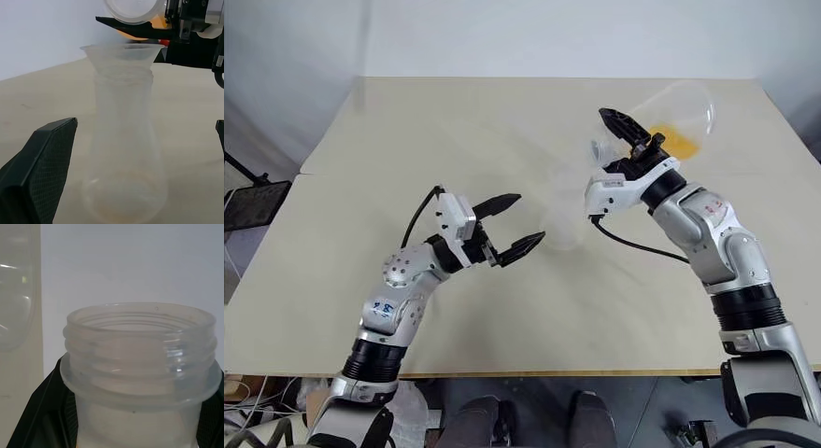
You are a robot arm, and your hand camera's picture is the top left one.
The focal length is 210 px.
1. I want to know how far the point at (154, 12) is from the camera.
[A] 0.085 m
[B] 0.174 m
[B]
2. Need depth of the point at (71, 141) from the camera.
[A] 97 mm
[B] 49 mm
[A]
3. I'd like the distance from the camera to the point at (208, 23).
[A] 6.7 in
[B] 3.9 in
[A]
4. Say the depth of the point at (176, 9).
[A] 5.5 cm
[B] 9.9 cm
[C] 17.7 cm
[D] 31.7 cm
[C]
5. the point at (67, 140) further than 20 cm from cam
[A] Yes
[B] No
[B]
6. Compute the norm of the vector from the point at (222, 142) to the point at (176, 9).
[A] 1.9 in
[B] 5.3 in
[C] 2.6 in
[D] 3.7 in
[B]
